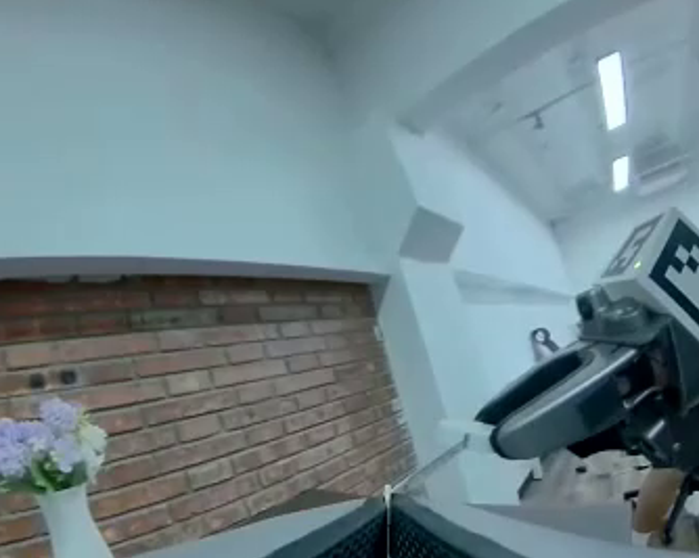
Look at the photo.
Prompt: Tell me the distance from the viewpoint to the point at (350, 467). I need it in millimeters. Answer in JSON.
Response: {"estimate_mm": 905}

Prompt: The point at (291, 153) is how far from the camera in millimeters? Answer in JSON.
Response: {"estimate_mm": 1155}

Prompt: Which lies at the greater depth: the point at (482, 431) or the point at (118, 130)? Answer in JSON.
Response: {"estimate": "point at (118, 130)"}

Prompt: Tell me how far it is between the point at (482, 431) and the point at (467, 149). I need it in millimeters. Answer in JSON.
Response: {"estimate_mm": 3269}

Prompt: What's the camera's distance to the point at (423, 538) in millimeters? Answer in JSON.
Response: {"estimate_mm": 71}

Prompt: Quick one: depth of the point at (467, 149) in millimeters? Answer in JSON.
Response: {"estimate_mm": 2941}

